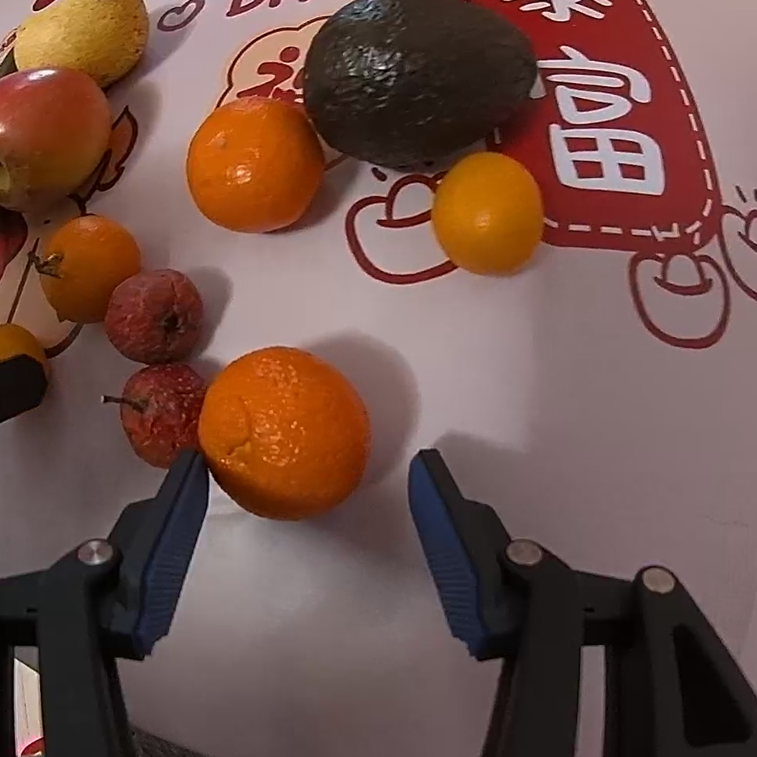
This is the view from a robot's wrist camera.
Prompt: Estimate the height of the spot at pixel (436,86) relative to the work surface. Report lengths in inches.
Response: 1.6 inches

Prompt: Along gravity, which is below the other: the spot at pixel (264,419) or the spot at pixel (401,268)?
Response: The spot at pixel (401,268)

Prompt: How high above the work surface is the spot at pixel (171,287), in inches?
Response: 0.8 inches

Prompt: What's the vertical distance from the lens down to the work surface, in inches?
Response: 5.5 inches

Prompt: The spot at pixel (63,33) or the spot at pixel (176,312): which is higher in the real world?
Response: The spot at pixel (63,33)

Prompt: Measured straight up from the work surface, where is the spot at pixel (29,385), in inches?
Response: 1.1 inches

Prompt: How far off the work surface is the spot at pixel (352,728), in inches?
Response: 0.0 inches

